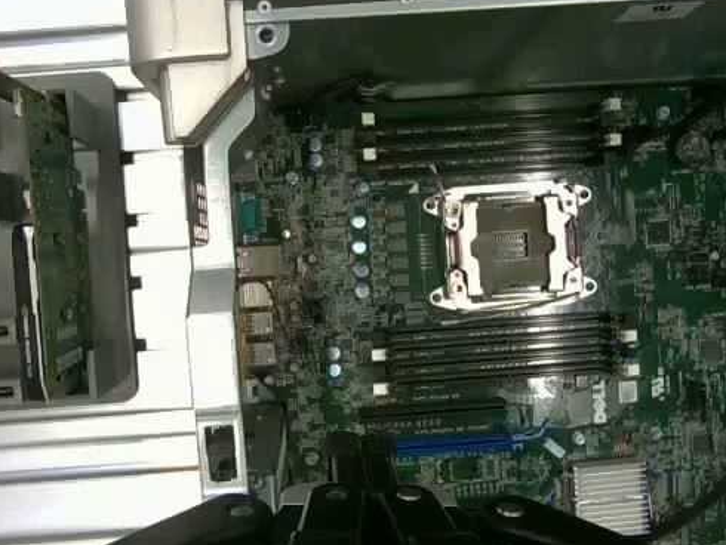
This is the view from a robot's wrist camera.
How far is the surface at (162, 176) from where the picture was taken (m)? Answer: I'd say 0.364 m.
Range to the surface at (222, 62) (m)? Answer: It's 0.202 m away.
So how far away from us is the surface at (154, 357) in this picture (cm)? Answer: It's roughly 36.5 cm from the lens.
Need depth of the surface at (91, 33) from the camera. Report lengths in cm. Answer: I'd say 35.9 cm.
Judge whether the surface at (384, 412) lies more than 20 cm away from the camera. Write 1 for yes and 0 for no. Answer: 1
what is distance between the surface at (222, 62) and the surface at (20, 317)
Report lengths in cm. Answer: My estimate is 17.4 cm.
